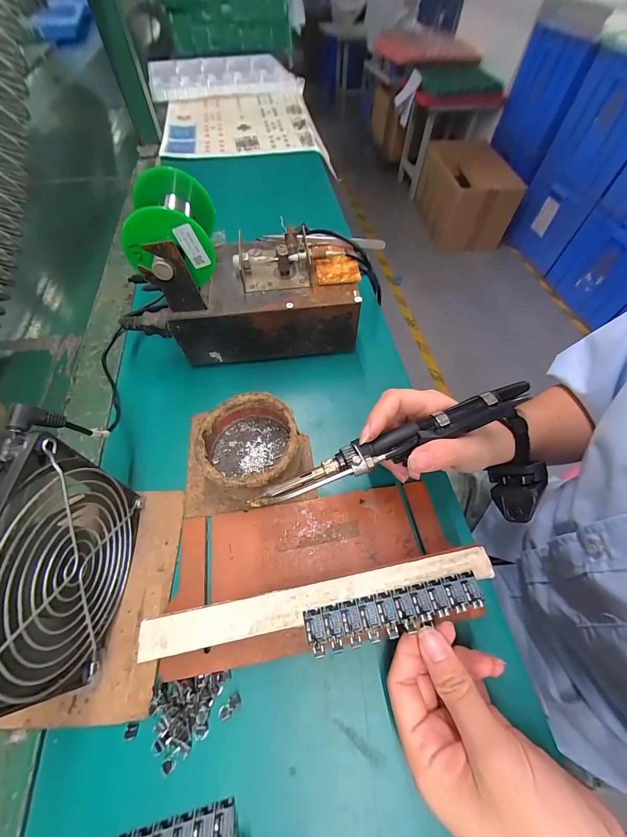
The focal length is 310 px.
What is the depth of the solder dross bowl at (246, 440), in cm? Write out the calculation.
Edges: (193, 442), (299, 441)
Real size across the view ≈ 9.0 cm
Apparent size = sqrt((299 - 193)^2 + (442 - 441)^2) = 106 px
Distance = focal length * real size / apparent size = 310 * 9.0 / 106 = 26.3 cm
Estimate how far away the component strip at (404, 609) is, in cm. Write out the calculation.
Edges: (306, 635), (481, 593)
Real size across the view ≈ 10.8 cm
Apparent size = sqrt((481 - 306)^2 + (635 - 593)^2) = 180 px
Distance = focal length * real size / apparent size = 310 * 10.8 / 180 = 18.6 cm
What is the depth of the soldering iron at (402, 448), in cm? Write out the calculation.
Edges: (249, 501), (528, 398)
Real size across the view ≈ 20.0 cm
Apparent size = sqrt((528 - 249)^2 + (501 - 398)^2) = 297 px
Distance = focal length * real size / apparent size = 310 * 20.0 / 297 = 20.9 cm
